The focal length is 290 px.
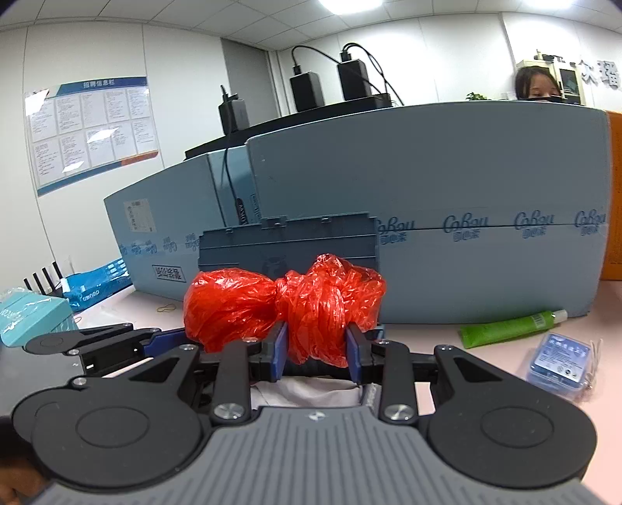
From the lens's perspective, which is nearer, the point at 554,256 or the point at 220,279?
the point at 220,279

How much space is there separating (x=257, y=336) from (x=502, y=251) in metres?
0.293

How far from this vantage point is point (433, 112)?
26.3cm

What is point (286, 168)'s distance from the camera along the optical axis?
35.2 cm

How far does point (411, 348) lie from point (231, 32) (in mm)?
3865

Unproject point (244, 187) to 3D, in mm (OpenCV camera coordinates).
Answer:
(-115, -115, 452)

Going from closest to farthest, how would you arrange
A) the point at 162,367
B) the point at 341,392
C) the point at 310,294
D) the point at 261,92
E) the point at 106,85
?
the point at 162,367, the point at 310,294, the point at 341,392, the point at 106,85, the point at 261,92

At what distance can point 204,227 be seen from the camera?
45.2 cm

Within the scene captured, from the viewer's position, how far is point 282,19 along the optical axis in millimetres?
2609

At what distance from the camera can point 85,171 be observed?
5.120 ft

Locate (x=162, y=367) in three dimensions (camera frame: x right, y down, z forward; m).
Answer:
(-0.047, 0.034, 0.076)

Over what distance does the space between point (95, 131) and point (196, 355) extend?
242.2cm

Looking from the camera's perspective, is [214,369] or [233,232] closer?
[214,369]

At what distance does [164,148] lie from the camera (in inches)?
87.41

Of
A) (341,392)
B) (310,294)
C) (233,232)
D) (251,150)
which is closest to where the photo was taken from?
(310,294)

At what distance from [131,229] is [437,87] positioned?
3871 mm

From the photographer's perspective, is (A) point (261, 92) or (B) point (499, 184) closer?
(B) point (499, 184)

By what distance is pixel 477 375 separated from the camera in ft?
0.231

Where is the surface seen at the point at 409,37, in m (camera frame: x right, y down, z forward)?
(1.277, -2.975, 2.909)

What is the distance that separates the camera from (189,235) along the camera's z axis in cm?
48.3

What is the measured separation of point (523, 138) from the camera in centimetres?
23.3

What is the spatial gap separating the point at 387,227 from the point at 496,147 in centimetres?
16.1

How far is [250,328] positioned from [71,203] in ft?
7.181
